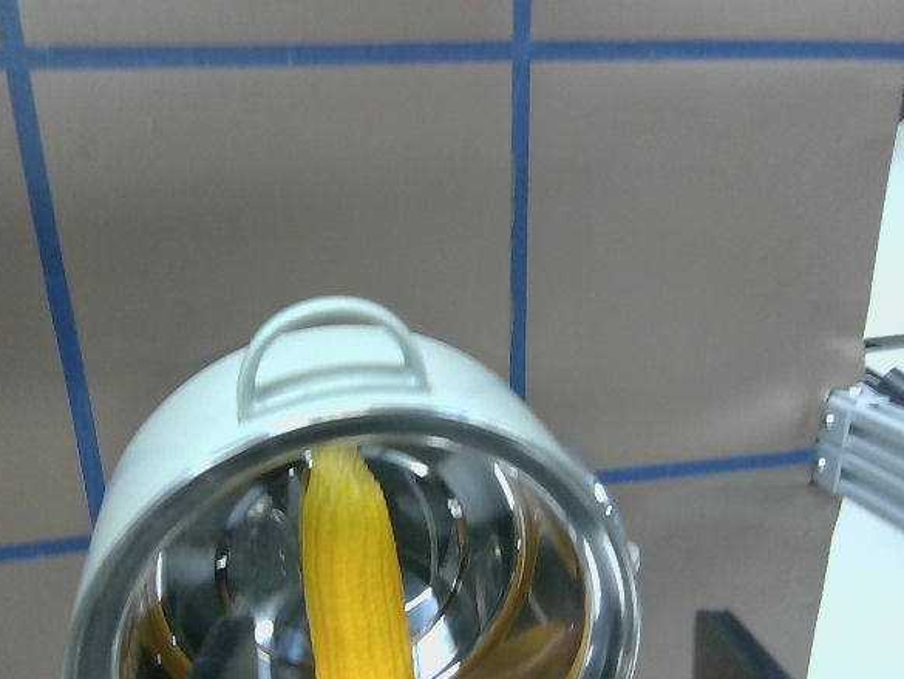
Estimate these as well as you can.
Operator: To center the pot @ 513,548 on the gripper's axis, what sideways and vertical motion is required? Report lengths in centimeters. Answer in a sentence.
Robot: The sideways and vertical offset from the gripper's axis to the pot @ 513,548 is 3.9 cm right and 5.4 cm down.
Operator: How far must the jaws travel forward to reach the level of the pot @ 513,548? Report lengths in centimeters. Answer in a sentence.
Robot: The forward distance from the fingertips along the gripper's pointing direction to the pot @ 513,548 is 20.3 cm.
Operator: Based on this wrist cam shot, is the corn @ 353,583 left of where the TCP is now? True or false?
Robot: True.
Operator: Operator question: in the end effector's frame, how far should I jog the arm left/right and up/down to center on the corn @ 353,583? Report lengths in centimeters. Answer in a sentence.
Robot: To line the gripper up with the corn @ 353,583 in its own frame, it should move 4.0 cm left and 5.5 cm down.
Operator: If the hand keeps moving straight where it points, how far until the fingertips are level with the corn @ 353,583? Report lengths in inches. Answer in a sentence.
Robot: Along the gripper's pointing direction, the corn @ 353,583 lies ahead of the fingertips by 6.3 in.
